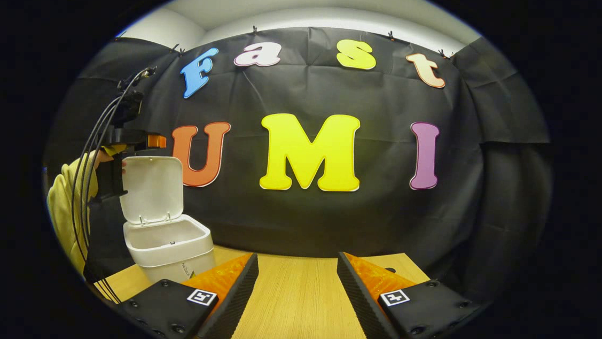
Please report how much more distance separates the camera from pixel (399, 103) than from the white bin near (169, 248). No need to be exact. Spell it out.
fifteen inches
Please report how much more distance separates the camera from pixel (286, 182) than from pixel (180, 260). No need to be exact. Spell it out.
sixteen inches
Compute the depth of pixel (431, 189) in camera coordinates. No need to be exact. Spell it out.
twenty-three inches
